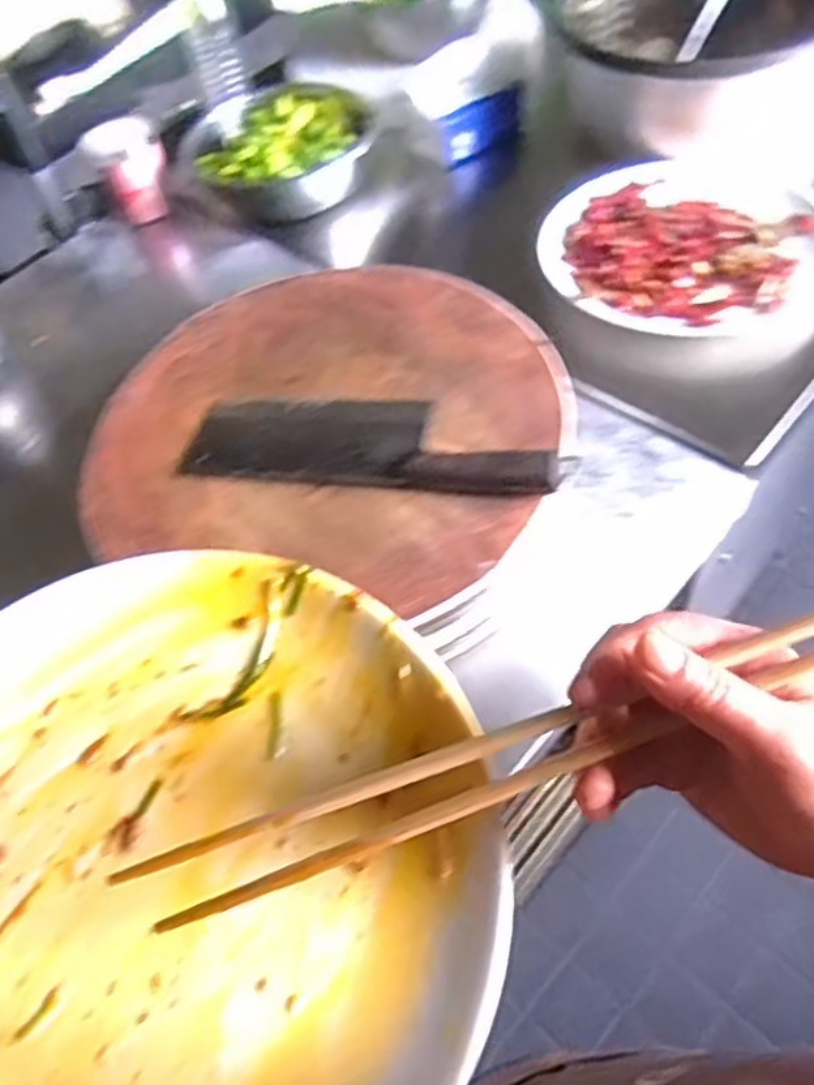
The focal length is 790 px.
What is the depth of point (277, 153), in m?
1.01
